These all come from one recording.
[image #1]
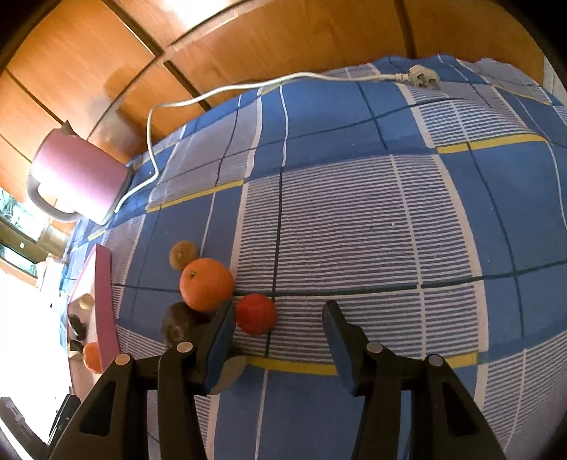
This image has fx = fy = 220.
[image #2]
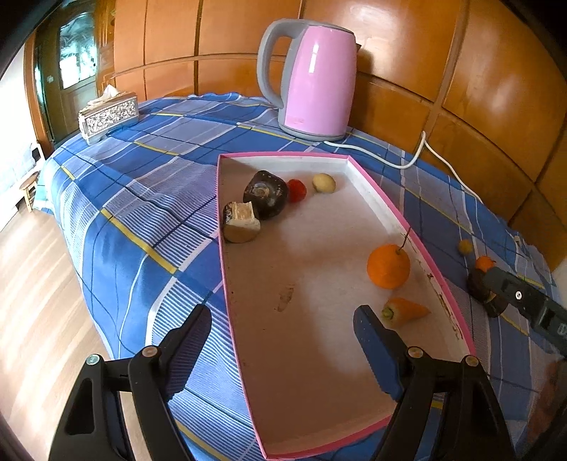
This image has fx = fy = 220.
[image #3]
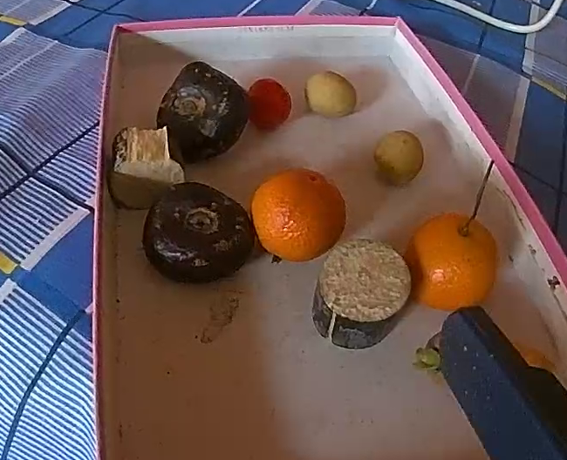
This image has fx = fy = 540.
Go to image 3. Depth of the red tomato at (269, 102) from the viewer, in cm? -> 27.3
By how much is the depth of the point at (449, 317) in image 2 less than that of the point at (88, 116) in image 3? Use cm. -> 13.4
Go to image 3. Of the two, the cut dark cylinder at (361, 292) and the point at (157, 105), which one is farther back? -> point at (157, 105)
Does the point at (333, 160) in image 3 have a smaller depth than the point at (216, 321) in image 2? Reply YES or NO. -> NO
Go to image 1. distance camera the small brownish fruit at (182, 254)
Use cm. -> 17.3
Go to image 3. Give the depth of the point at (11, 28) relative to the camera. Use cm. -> 34.6
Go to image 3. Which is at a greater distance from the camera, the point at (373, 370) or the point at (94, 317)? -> point at (373, 370)
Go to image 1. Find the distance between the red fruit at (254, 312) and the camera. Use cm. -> 12.1
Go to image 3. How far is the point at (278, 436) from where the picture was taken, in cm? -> 18.2
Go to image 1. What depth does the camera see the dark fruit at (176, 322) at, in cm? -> 13.8
